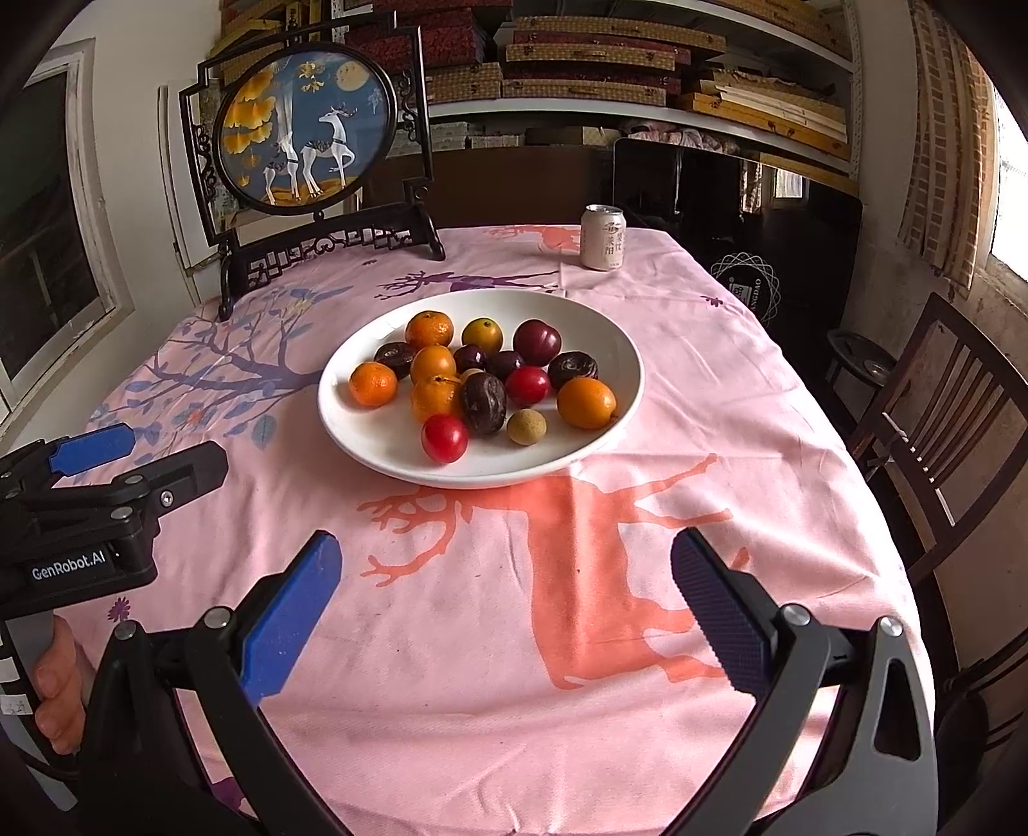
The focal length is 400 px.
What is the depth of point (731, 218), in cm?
99.5
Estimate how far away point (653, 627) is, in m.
0.17
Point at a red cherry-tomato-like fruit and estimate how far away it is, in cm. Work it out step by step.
Position in the image: (444, 438)
Opposite edges: (440, 414), (449, 463)
Size in the image = √((449 - 440)² + (463 - 414)²) = 50 px
Actual size ≈ 3.2 cm
Distance = focal length × actual size / size in the image = 400 × 3.2 / 50 = 25.6 cm
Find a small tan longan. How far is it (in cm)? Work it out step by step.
Position in the image: (527, 426)
Opposite edges: (506, 427), (547, 427)
Size in the image = 547 - 506 = 41 px
Actual size ≈ 2.7 cm
Distance = focal length × actual size / size in the image = 400 × 2.7 / 41 = 26.3 cm
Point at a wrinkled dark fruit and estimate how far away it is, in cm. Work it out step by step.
Position in the image: (484, 402)
Opposite edges: (477, 372), (492, 435)
Size in the image = √((492 - 477)² + (435 - 372)²) = 65 px
Actual size ≈ 4.3 cm
Distance = focal length × actual size / size in the image = 400 × 4.3 / 65 = 26.5 cm
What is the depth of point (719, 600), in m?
0.08
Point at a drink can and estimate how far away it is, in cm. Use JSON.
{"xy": [602, 236], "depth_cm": 49.8}
